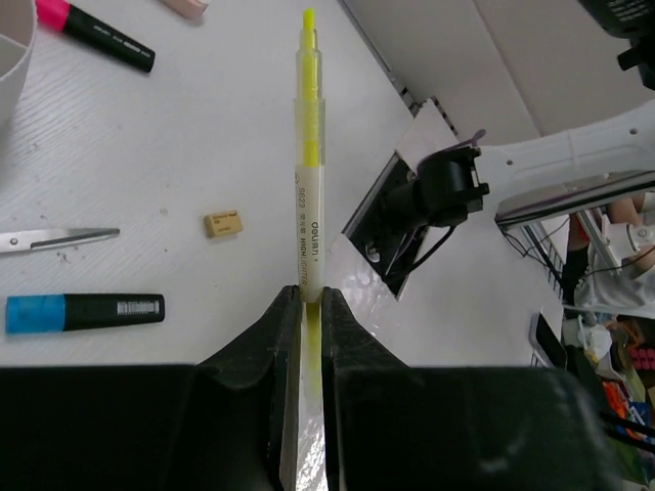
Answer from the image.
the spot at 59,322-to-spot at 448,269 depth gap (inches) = 15.1
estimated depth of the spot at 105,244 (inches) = 12.8
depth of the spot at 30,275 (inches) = 11.3
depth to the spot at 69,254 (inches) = 12.1
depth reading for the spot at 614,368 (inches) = 139.6
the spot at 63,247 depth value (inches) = 12.0
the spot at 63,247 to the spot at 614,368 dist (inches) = 172.4
